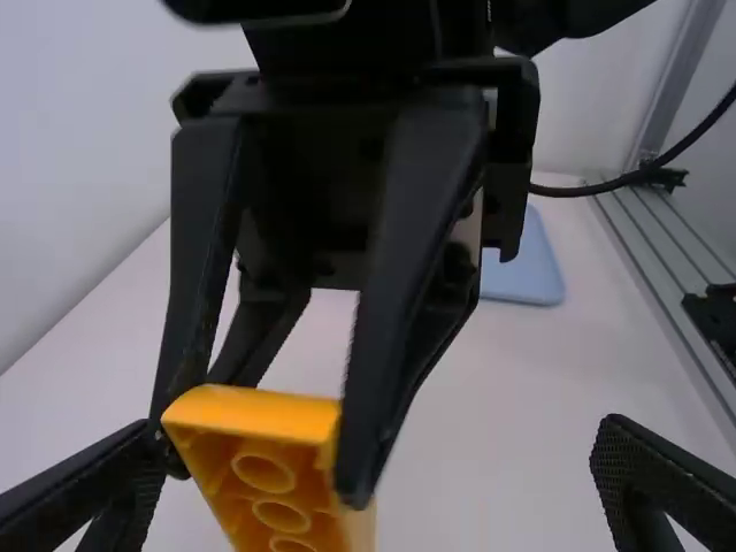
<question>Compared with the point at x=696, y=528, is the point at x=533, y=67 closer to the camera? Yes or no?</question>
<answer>no</answer>
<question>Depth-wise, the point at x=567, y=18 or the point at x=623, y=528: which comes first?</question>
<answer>point at x=623, y=528</answer>
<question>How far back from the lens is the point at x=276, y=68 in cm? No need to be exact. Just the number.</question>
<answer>12</answer>
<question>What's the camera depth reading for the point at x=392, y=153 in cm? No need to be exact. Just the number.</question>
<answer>9</answer>
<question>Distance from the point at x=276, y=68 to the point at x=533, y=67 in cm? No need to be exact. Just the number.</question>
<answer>7</answer>
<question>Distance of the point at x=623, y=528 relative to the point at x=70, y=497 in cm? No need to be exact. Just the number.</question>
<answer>10</answer>
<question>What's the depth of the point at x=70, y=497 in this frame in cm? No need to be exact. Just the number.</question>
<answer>7</answer>
